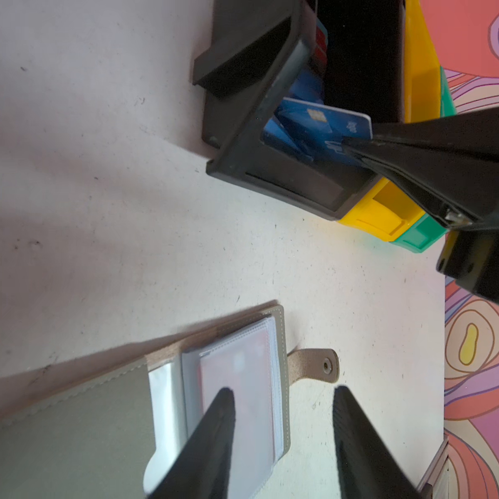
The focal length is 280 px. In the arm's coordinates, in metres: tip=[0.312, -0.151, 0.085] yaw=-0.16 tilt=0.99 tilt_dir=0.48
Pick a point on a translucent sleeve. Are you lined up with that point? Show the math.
Translucent sleeve: pixel (228, 367)
Going straight down, the gripper lands at: (171, 362)
Gap right in the image ≈ 0.028 m
Gap up in the image ≈ -0.008 m
Image right, in the arm's axes = (cos(yaw), sin(yaw)) = (cos(-0.16), sin(-0.16)) = (0.987, -0.159)
Image up, in the arm's axes = (-sin(yaw), cos(yaw)) = (0.159, 0.987)
Move = gap right · image right + gap up · image up = 0.028 · (0.987, -0.159) + (-0.008) · (0.159, 0.987) = (0.026, -0.012) m
Goal = tip + move = (0.312, -0.151) + (0.026, -0.012) = (0.338, -0.163) m
Length of the move = √(0.026² + (-0.012)²) = 0.029 m
Lined up (within 0.02 m)? 0.029 ≥ 0.02, so no
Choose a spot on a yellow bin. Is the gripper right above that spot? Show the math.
Yellow bin: pixel (384, 211)
Going straight down, the gripper lands at: (171, 362)
Gap right in the image ≈ 0.180 m
Gap up in the image ≈ 0.089 m
Image right, in the arm's axes = (cos(yaw), sin(yaw)) = (cos(-0.16), sin(-0.16)) = (0.987, -0.159)
Image up, in the arm's axes = (-sin(yaw), cos(yaw)) = (0.159, 0.987)
Move = gap right · image right + gap up · image up = 0.180 · (0.987, -0.159) + 0.089 · (0.159, 0.987) = (0.192, 0.059) m
Goal = tip + move = (0.312, -0.151) + (0.192, 0.059) = (0.504, -0.092) m
Length of the move = √(0.192² + 0.059²) = 0.201 m
Lined up (within 0.02 m)? 0.201 ≥ 0.02, so no
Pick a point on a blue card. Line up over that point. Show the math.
Blue card: pixel (318, 123)
Going straight down, the gripper lands at: (171, 362)
Gap right in the image ≈ 0.045 m
Gap up in the image ≈ 0.113 m
Image right, in the arm's axes = (cos(yaw), sin(yaw)) = (cos(-0.16), sin(-0.16)) = (0.987, -0.159)
Image up, in the arm's axes = (-sin(yaw), cos(yaw)) = (0.159, 0.987)
Move = gap right · image right + gap up · image up = 0.045 · (0.987, -0.159) + 0.113 · (0.159, 0.987) = (0.062, 0.104) m
Goal = tip + move = (0.312, -0.151) + (0.062, 0.104) = (0.374, -0.047) m
Length of the move = √(0.062² + 0.104²) = 0.121 m
Lined up to begin with (within 0.02 m)? 0.121 ≥ 0.02, so no
